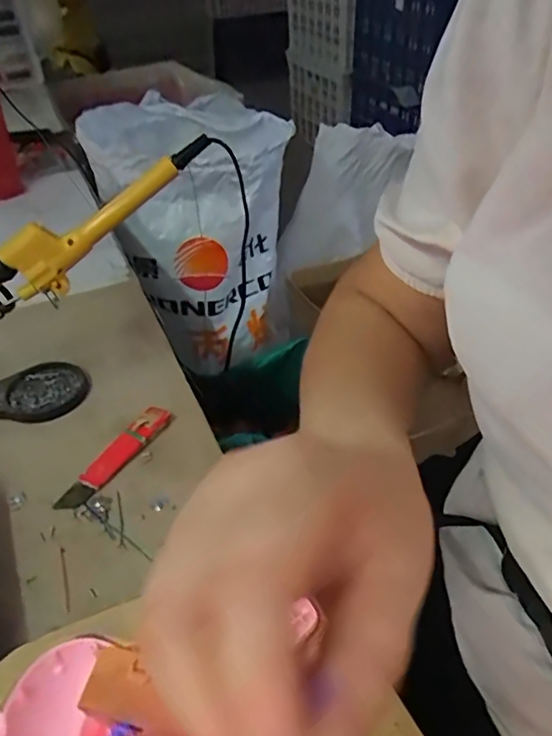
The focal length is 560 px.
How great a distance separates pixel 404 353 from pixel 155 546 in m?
0.20

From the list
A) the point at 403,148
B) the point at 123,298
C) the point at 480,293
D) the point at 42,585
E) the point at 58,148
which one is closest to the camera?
the point at 480,293

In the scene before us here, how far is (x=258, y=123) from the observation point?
101.4 centimetres

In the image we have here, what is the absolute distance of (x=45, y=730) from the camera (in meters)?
0.25

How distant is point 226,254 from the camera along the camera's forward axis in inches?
33.52

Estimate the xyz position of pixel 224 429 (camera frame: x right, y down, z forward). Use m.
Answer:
(-0.079, 0.094, 0.857)

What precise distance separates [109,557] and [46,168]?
0.67 m

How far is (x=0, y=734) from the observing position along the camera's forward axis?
0.24 m

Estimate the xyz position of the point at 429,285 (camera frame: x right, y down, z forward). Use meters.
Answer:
(0.087, -0.046, 0.315)

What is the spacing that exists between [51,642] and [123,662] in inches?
2.94

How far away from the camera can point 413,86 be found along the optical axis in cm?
218.7

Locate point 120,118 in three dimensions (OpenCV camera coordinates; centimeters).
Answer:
(-25.3, -40.8, 91.0)

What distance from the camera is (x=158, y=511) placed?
37.6 cm

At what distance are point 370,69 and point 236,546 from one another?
263.9 centimetres

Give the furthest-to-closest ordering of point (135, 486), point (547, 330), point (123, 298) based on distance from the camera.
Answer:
point (123, 298), point (135, 486), point (547, 330)

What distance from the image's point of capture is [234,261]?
874 millimetres

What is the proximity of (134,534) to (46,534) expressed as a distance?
0.195ft

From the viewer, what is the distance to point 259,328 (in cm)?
99.3

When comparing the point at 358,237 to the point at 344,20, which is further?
the point at 344,20

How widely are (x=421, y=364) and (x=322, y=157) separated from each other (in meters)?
0.89

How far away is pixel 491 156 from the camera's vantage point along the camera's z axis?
0.24 metres

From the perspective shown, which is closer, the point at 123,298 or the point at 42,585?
the point at 42,585
